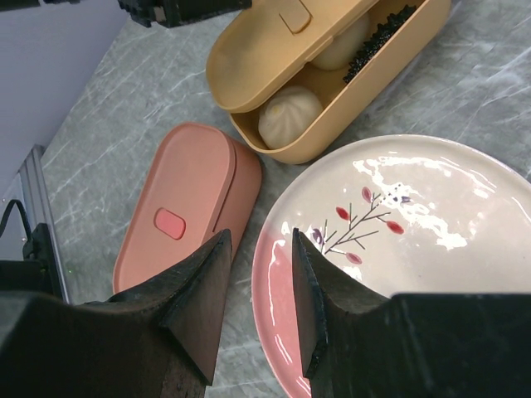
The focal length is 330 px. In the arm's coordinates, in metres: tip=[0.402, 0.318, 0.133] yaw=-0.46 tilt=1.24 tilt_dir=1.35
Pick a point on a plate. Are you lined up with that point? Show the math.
Plate: pixel (413, 213)
Spot straight below the gripper: (350, 258)
Gap right in the image ~ 0.047 m
Gap up in the image ~ 0.028 m
Image right, in the arm's axes = (cos(yaw), sin(yaw)) = (cos(-0.46), sin(-0.46)) = (0.896, -0.444)
Image up, in the arm's axes = (-sin(yaw), cos(yaw)) = (0.444, 0.896)
Move = gap right * image right + gap up * image up = 0.047 * (0.896, -0.444) + 0.028 * (0.444, 0.896) = (0.055, 0.004) m
Goal = tip + move = (0.402, 0.318) + (0.055, 0.004) = (0.457, 0.322) m
Length of the move = sqrt(0.055**2 + 0.004**2) = 0.055 m
Lined up (within 0.02 m)? 0.055 >= 0.02, so no
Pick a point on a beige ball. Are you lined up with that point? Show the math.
Beige ball: pixel (340, 53)
Spot straight below the gripper: (350, 258)
Gap right in the image ~ 0.011 m (as if seen from straight overhead; perspective puts the point's pixel left of the landing spot)
Gap up in the image ~ 0.158 m
Image right, in the arm's axes = (cos(yaw), sin(yaw)) = (cos(-0.46), sin(-0.46)) = (0.896, -0.444)
Image up, in the arm's axes = (-sin(yaw), cos(yaw)) = (0.444, 0.896)
Move = gap right * image right + gap up * image up = 0.011 * (0.896, -0.444) + 0.158 * (0.444, 0.896) = (0.080, 0.137) m
Goal = tip + move = (0.402, 0.318) + (0.080, 0.137) = (0.482, 0.455) m
Length of the move = sqrt(0.080**2 + 0.137**2) = 0.159 m
Lined up (within 0.02 m)? 0.159 >= 0.02, so no
